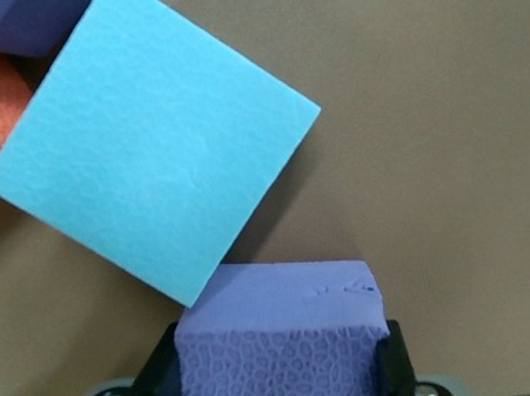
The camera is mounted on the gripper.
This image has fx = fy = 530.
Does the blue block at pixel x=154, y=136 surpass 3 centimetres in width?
yes
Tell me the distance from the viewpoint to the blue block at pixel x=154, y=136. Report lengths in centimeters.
Maybe 12.7 centimetres.
